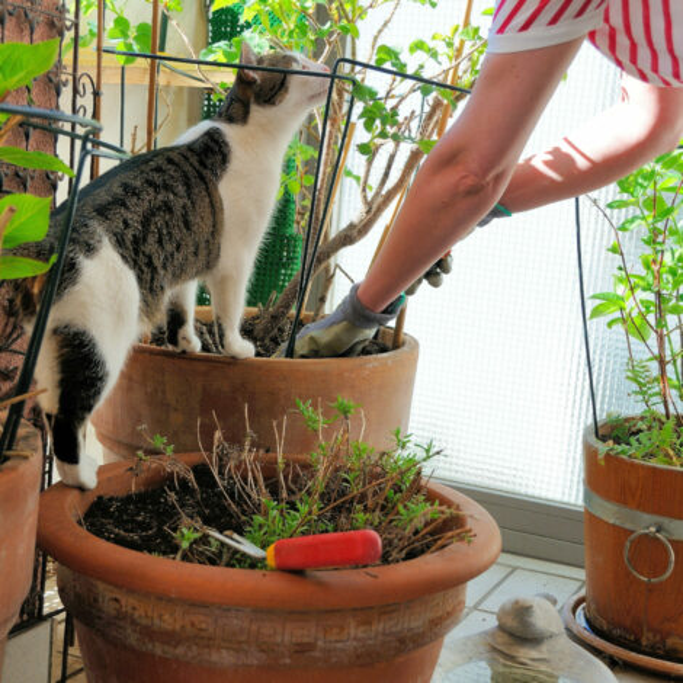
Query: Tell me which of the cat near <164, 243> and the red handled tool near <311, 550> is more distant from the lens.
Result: cat
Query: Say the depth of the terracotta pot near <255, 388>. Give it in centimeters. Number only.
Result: 147.9
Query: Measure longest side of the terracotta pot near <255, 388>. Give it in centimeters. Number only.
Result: 35.2
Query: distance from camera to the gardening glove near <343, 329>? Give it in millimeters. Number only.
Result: 1545
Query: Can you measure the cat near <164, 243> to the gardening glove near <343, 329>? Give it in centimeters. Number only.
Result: 23.8
